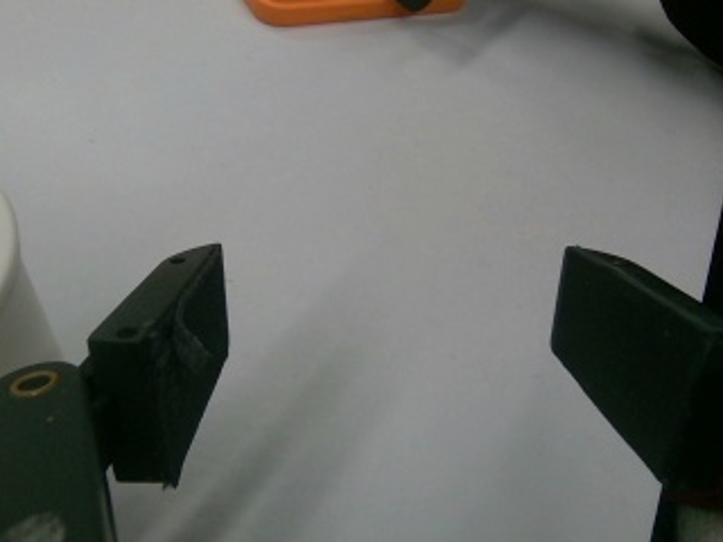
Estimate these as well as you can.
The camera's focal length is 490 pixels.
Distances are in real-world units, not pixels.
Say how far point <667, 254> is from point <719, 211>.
approx. 58 mm
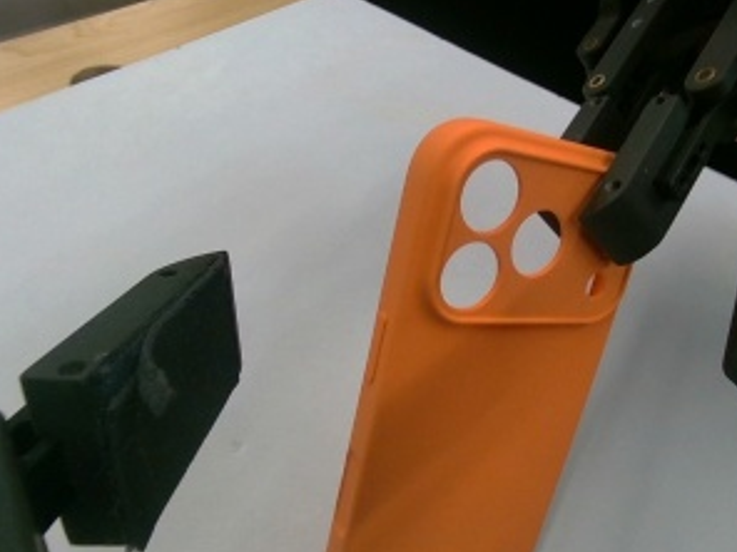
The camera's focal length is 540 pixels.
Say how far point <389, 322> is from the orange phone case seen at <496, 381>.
approx. 37 mm
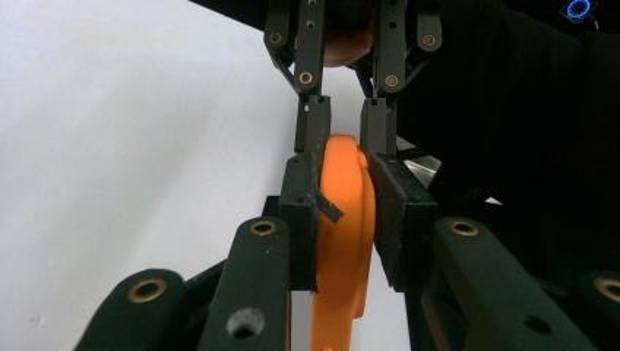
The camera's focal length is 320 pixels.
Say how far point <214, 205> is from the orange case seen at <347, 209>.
approx. 191 mm
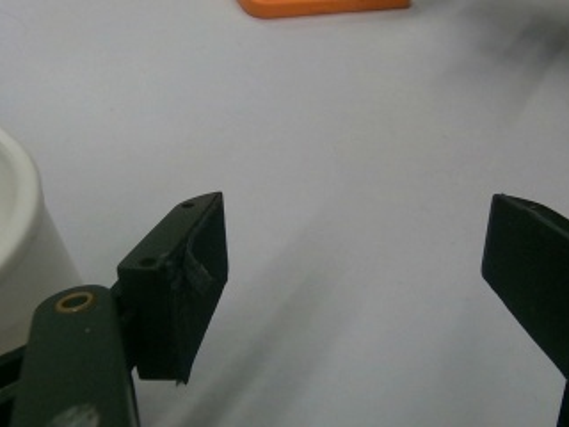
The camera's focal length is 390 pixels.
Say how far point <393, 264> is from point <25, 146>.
approx. 181 mm
